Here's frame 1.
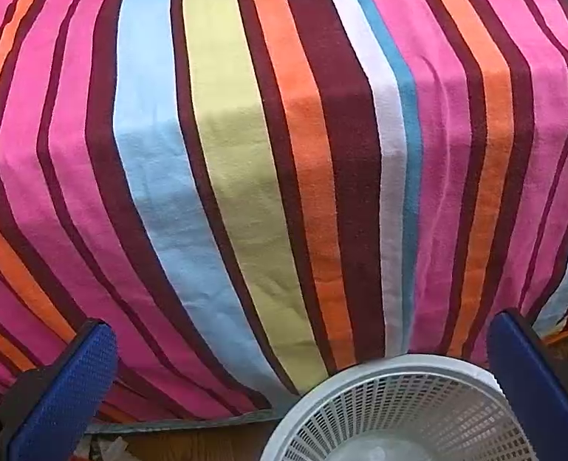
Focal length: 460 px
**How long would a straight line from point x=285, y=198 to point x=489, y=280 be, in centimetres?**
16.4 centimeters.

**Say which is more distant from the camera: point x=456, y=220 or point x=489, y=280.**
Point x=489, y=280.

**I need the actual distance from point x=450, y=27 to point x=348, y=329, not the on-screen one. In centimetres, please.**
19.7 centimeters.

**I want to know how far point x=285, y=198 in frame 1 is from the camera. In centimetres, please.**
21.2 centimeters.

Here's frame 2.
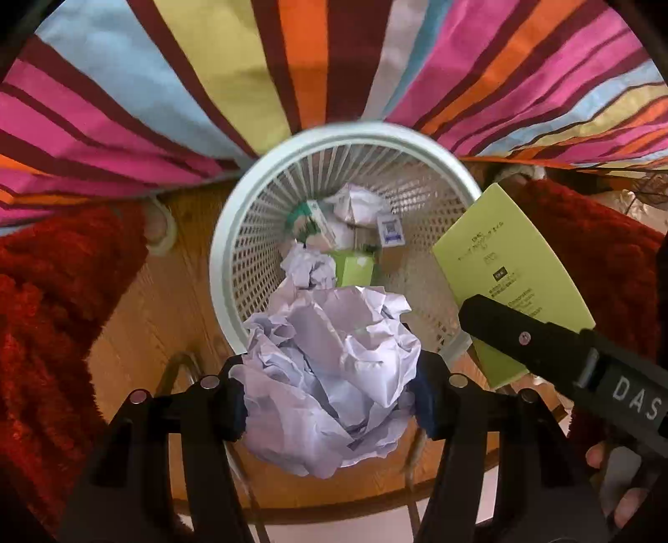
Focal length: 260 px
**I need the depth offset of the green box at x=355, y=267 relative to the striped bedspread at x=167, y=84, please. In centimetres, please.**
27.3 centimeters.

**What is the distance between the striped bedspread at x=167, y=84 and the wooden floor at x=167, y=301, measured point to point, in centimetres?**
42.5 centimeters.

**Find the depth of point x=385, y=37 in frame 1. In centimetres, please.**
20.1 centimeters.

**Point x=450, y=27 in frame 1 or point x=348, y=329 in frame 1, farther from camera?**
Point x=348, y=329 in frame 1.

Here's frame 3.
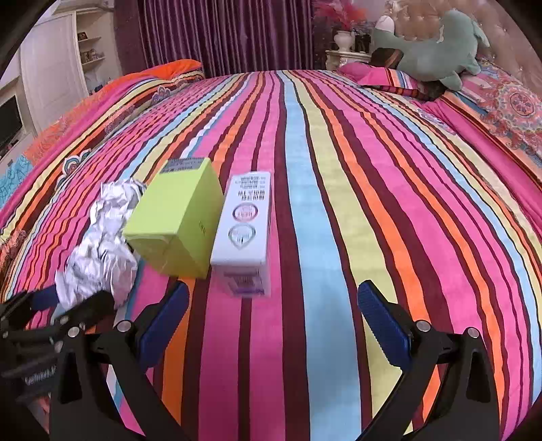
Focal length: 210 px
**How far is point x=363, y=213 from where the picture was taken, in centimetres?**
18.1 centimeters.

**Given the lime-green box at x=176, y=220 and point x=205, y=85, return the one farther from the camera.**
Point x=205, y=85.

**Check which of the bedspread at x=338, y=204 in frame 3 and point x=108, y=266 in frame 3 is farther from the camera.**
The bedspread at x=338, y=204 in frame 3.

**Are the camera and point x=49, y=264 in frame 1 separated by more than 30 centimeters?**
No.

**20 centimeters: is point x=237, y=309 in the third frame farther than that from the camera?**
No.

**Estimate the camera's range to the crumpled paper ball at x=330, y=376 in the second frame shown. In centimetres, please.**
7.9 centimeters.

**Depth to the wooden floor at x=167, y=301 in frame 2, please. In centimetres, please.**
39.7 centimeters.

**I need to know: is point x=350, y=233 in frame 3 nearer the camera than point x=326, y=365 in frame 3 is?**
No.

